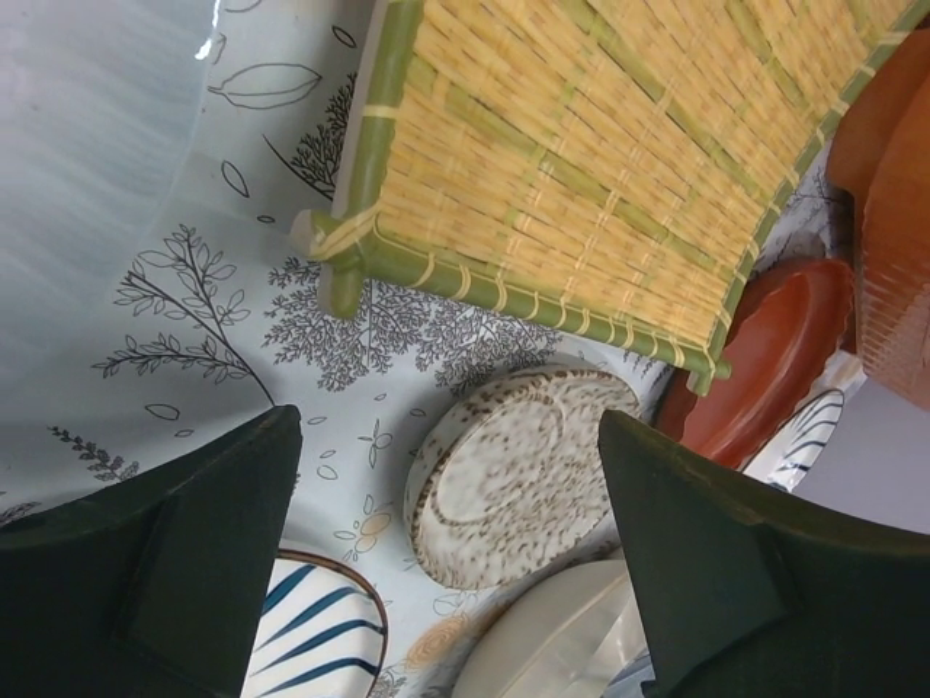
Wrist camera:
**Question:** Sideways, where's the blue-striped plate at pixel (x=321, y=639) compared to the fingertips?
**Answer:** left by 4.9 centimetres

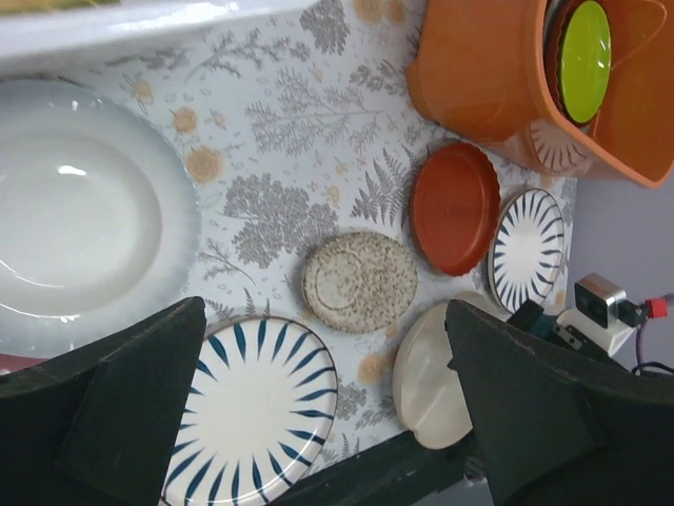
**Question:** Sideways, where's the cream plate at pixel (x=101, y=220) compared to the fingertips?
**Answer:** left by 16.9 centimetres

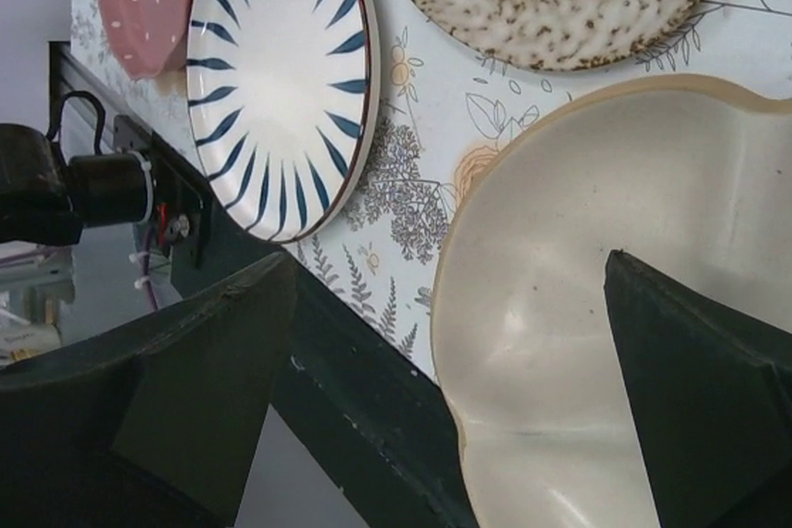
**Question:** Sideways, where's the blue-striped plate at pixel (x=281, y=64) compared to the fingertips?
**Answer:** left by 10.4 centimetres

